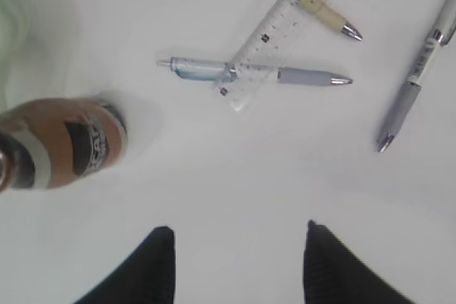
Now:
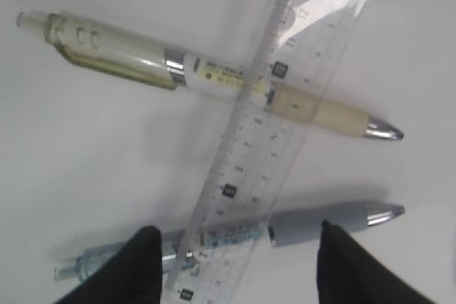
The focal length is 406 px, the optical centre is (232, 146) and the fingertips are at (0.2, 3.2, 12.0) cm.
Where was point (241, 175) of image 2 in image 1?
[273, 31]
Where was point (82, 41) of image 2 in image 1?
out of view
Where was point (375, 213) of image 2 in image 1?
[336, 78]
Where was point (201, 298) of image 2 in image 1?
[230, 96]
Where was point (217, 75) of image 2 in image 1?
out of view
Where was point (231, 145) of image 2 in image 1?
[274, 13]
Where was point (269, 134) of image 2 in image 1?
[294, 13]
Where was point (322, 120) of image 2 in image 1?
[321, 15]
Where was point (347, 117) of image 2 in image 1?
[335, 15]
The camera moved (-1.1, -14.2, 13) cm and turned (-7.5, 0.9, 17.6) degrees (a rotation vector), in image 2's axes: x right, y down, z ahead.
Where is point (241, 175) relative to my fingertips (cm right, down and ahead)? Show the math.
In image 1: (273, 31)
Lens distortion: small
Corrected for the turn = (273, 31) rotated by (7.5, -0.9, -17.6) degrees = (222, -35)
Shift in y = -35 - 175 = -210 px
Pixels from centre = -35 - 146 = -181 px
Depth = (focal length · move down - pixels from centre · move ahead) / shift = (406 · (-14.2) - (-181) · 13) / (-210) = (-5765.2 - (-2353)) / (-210) = -3412.2 / (-210) = 16.2 cm
Right of the camera = (x - centre x) · depth / focal length = (241 - 232) · 16.2 / 406 = 0.4 cm
Down from the camera = (y - centre y) · depth / focal length = (175 - 146) · 16.2 / 406 = 1.2 cm
Offset = (right, down, depth) - fingertips = (0.4, 1.2, 16.2) - (0.2, 3.2, 12.0) = (0.2, -2.0, 4.2) cm
Is that point where the fingertips would close? no
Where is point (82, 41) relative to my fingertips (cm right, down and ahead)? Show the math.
In image 1: out of view, so can't triangulate
Depth ≈ 14.6 cm
Right of the camera = (x - centre x) · depth / focal length = (82 - 232) · 14.6 / 406 = -5.4 cm
Down from the camera = (y - centre y) · depth / focal length = (41 - 146) · 14.6 / 406 = -3.8 cm
Offset = (right, down, depth) - fingertips = (-5.4, -3.8, 14.6) - (0.2, 3.2, 12.0) = (-5.6, -7.0, 2.6) cm
Is that point where the fingertips would close? no
